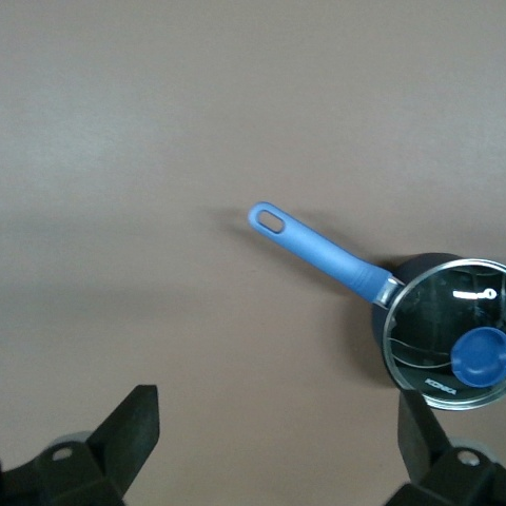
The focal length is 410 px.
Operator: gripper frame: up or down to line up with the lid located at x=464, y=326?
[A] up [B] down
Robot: B
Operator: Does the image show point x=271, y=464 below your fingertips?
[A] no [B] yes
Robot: B
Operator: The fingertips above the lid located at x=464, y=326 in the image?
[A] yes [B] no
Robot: B
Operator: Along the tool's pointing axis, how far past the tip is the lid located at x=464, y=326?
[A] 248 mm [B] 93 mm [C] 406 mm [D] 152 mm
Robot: A
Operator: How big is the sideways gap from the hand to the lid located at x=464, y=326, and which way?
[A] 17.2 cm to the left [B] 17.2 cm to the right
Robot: B
